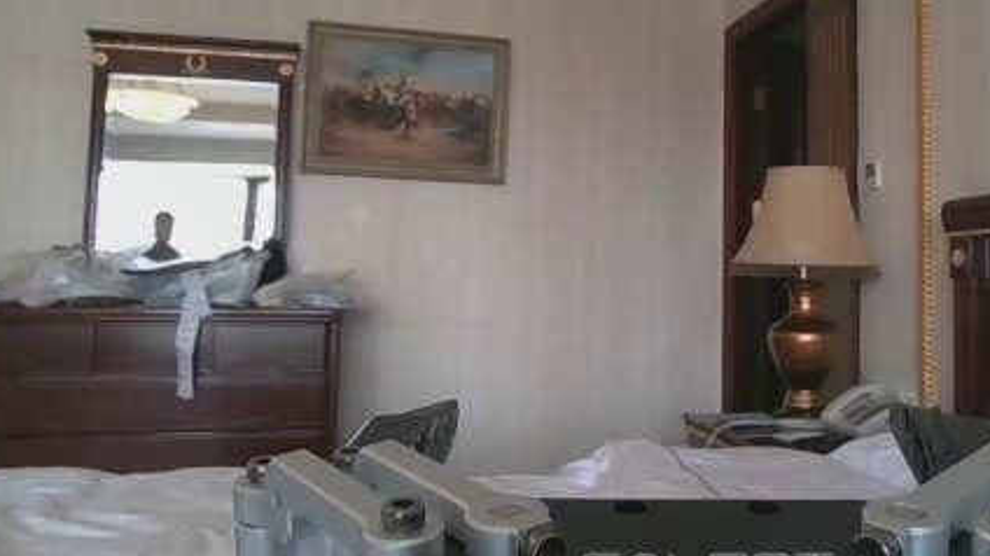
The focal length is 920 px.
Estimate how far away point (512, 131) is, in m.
3.844
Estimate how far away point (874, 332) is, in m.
2.755
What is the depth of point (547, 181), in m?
3.868
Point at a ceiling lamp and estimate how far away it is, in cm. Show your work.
Location: (157, 103)
Opposite edges: (106, 103), (199, 103)
Span in the image = 199 − 106 = 93 px
Actual span ≈ 32.9 cm
Depth = focal length × actual span / span in the image = 920 × 32.9 / 93 = 325.5 cm
